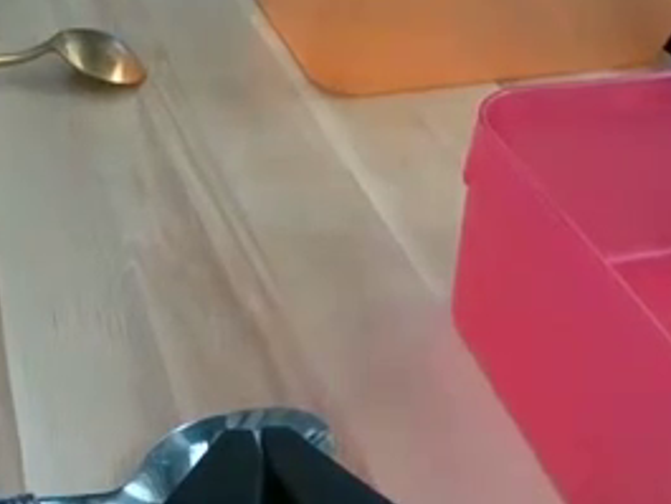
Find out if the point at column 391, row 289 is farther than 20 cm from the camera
Yes
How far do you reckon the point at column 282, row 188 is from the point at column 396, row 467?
Around 12.2 cm, point to point.
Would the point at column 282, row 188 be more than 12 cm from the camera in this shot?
Yes
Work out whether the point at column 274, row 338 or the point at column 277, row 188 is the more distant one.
I'd go with the point at column 277, row 188.
